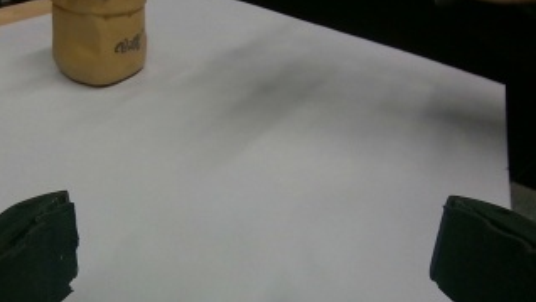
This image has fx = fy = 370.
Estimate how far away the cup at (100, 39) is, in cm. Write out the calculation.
True size ≈ 7.7 cm
Endpoints: (53, 39), (145, 39)
Size in pixels = 145 − 53 = 92 px
Depth = focal length × true size ÷ size in pixels = 370 × 7.7 ÷ 92 = 31.0 cm
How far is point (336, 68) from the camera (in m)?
0.412
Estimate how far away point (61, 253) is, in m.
0.082
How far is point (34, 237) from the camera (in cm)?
7.3
